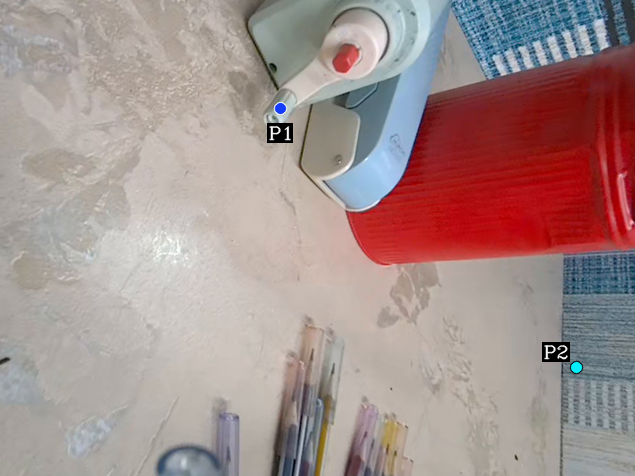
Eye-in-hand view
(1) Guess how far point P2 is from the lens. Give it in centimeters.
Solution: 85.3 cm
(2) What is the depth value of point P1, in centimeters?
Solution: 24.7 cm
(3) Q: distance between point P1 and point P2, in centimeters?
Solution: 75.9 cm
